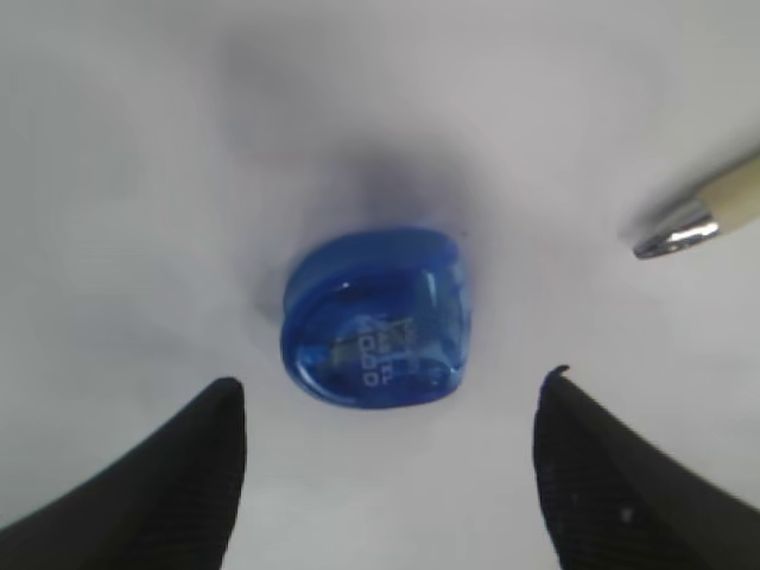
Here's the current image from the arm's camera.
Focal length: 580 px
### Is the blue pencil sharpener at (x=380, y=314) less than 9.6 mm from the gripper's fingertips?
No

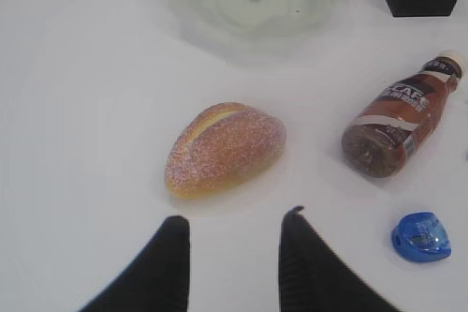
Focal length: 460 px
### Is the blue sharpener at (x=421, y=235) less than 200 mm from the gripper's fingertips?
No

